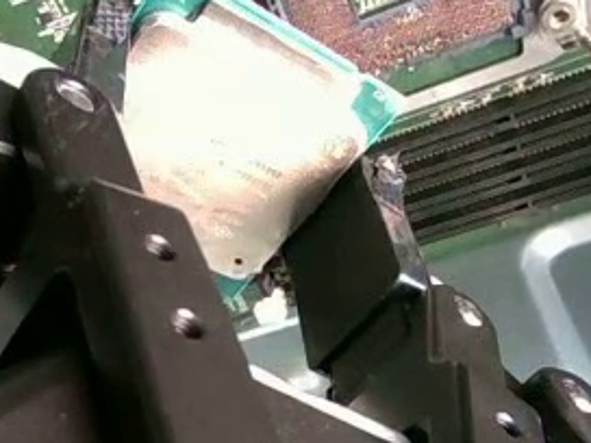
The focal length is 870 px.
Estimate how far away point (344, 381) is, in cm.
13.7
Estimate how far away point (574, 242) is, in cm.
25.1
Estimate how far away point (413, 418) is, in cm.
11.1
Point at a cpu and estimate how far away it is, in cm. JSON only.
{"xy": [231, 135], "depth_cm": 14.6}
